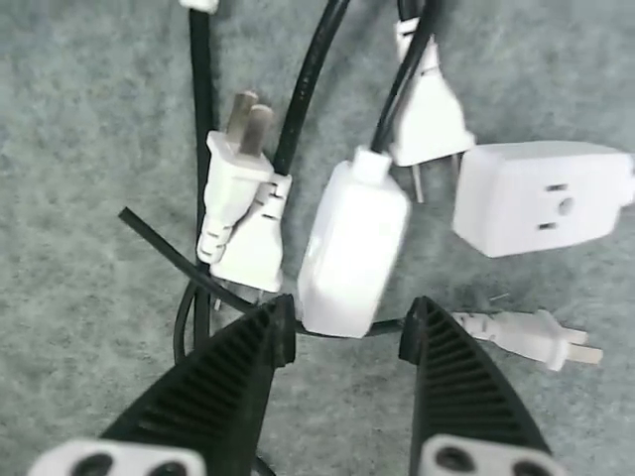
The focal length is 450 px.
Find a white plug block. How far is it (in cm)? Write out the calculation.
Location: (352, 243)
Edge pixels: (328, 334), (381, 154)
Size in pixels = √((381 - 328)² + (334 - 154)²) = 188 px
Physical size ≈ 5.8 cm
Depth = focal length · physical size / size in pixels = 450 · 5.8 / 188 = 13.9 cm
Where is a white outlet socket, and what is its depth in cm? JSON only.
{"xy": [536, 193], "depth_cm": 12.8}
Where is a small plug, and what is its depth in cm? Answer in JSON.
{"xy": [525, 338], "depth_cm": 17.3}
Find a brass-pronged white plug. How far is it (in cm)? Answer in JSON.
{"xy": [240, 203], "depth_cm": 13.2}
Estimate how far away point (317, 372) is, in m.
0.181
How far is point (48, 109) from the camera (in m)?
0.129
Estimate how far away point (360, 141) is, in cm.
13.5
